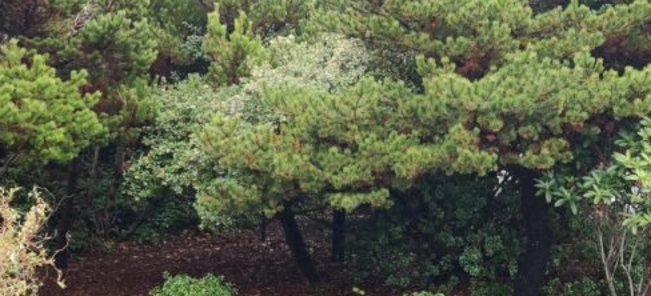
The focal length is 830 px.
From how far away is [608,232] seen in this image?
7.24 metres

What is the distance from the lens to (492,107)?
19.6 ft

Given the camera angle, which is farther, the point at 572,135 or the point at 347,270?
the point at 347,270

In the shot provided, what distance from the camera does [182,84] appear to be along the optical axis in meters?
8.38

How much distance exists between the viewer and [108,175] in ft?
35.9

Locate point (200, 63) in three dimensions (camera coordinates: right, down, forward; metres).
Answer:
(-1.31, -0.90, 9.12)

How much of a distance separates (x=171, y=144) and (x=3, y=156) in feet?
5.51

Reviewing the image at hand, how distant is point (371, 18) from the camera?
259 inches

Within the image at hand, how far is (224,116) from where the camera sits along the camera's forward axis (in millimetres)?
7003

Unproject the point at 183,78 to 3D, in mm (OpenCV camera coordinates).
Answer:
(-1519, -752, 9279)

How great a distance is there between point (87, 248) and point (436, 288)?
514 cm

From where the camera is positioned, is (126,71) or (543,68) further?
(126,71)

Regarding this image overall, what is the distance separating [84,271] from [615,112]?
6.69 meters

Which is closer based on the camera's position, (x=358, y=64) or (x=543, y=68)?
(x=543, y=68)

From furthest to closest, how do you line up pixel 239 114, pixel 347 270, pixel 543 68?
pixel 347 270 → pixel 239 114 → pixel 543 68

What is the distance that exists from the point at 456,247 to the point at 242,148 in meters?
2.64

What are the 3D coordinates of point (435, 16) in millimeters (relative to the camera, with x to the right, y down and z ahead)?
(861, -1018, 6448)

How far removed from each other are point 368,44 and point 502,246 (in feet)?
8.12

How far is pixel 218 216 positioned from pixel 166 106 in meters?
1.35

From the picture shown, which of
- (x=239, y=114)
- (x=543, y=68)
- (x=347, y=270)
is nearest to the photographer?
(x=543, y=68)

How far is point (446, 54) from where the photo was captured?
258 inches

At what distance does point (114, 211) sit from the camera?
1143cm

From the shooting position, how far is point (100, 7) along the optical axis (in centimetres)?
822
